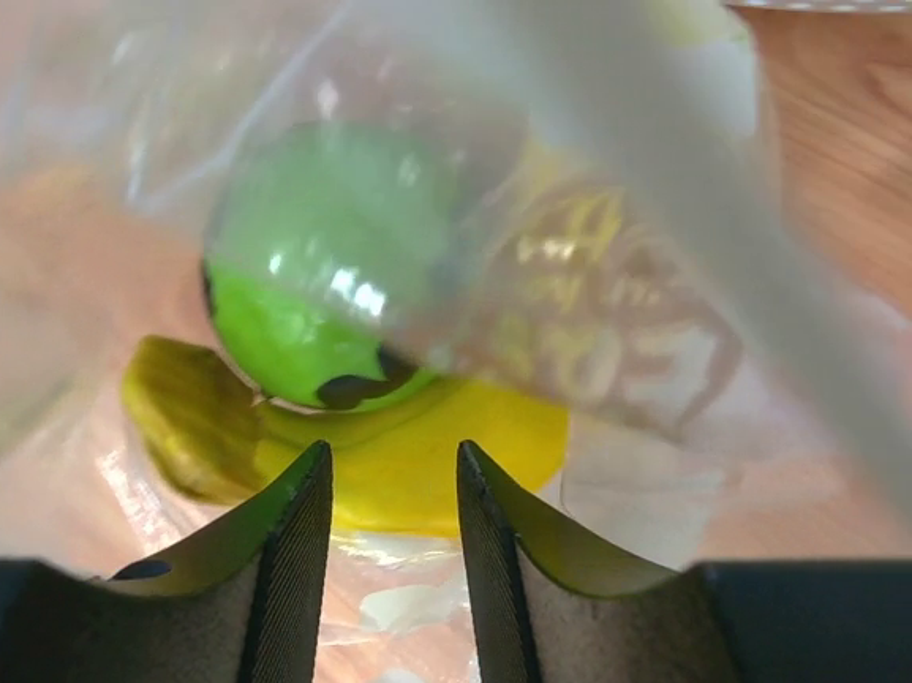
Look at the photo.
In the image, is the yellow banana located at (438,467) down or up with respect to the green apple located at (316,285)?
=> Down.
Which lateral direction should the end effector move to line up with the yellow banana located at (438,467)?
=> Right.
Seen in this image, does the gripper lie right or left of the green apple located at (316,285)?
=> Right.
